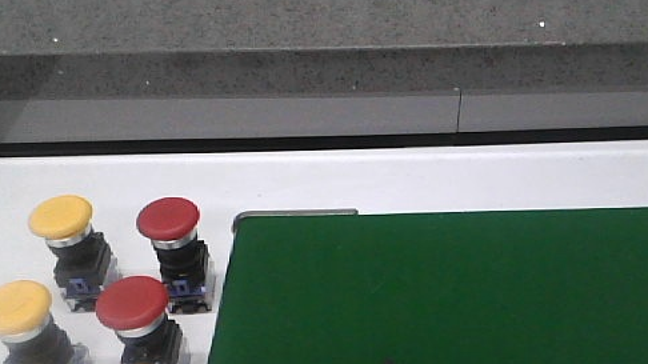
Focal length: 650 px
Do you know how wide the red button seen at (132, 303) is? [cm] 3.8
